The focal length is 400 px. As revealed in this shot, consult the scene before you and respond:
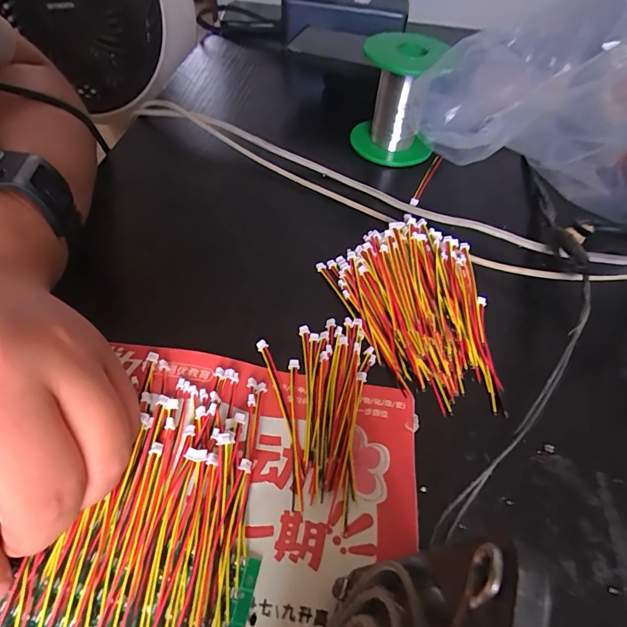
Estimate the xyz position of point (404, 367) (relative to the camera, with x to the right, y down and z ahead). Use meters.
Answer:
(0.048, 0.028, 0.210)

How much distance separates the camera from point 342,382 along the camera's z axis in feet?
0.663

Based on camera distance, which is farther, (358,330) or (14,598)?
(358,330)

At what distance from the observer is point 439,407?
19.9cm

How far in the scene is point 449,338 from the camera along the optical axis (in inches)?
8.46

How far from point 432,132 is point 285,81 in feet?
0.705

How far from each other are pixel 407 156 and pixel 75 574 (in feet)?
1.036

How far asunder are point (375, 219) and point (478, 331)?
10.7cm

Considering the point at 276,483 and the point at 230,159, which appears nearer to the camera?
the point at 276,483

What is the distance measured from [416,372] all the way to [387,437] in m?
0.038

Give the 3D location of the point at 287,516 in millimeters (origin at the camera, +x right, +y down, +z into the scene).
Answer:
(-10, 82, 163)

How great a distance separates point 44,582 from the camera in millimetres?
143

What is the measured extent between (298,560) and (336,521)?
0.020 m

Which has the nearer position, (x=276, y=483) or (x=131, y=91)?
(x=276, y=483)

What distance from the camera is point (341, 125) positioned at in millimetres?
358

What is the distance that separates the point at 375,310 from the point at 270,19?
35.4 centimetres

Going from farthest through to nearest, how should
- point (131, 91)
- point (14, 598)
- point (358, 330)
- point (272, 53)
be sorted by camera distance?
point (131, 91), point (272, 53), point (358, 330), point (14, 598)

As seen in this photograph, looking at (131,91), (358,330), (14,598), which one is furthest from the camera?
(131,91)

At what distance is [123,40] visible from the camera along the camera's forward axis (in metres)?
0.466

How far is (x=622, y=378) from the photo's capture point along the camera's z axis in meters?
0.210

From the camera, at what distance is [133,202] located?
310mm

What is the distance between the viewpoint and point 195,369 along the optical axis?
19.7cm

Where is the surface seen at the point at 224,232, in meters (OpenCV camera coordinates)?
(-0.067, -0.061, 0.304)
